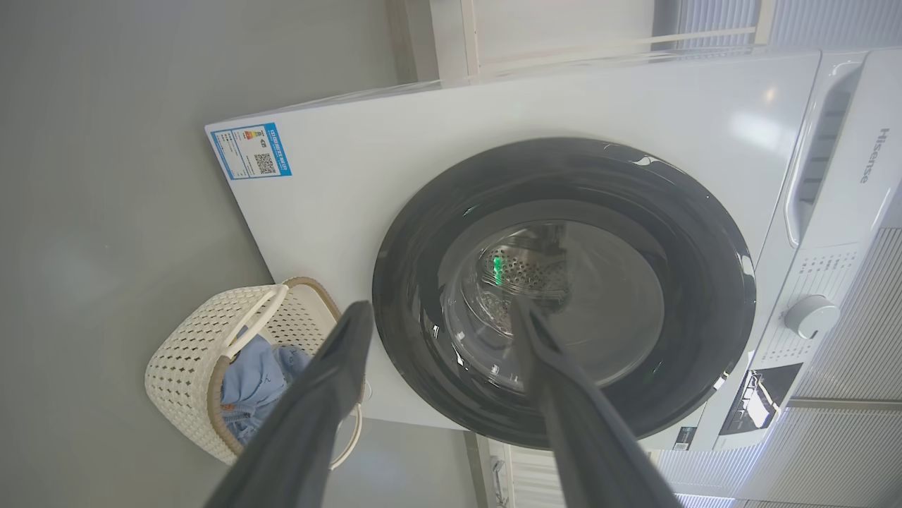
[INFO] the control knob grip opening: 5.2 centimetres
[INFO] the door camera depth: 48.3 centimetres
